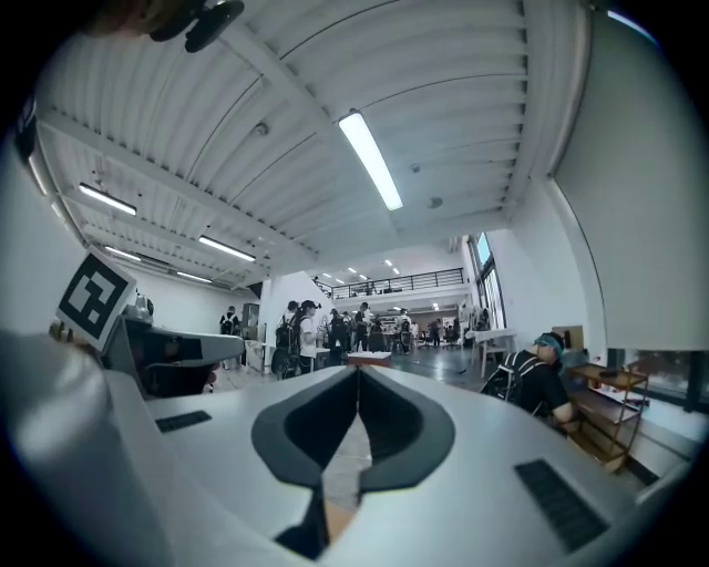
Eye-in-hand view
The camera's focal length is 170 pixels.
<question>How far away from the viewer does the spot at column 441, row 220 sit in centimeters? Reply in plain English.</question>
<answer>Roughly 255 cm.</answer>
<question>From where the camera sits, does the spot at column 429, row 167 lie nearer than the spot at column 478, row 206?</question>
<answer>yes</answer>
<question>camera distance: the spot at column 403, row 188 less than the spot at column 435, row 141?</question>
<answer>no</answer>
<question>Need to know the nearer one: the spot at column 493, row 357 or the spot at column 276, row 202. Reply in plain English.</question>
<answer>The spot at column 276, row 202 is closest.</answer>
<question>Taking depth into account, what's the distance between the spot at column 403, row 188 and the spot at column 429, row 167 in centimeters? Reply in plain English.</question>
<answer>Estimated: 43 cm.</answer>
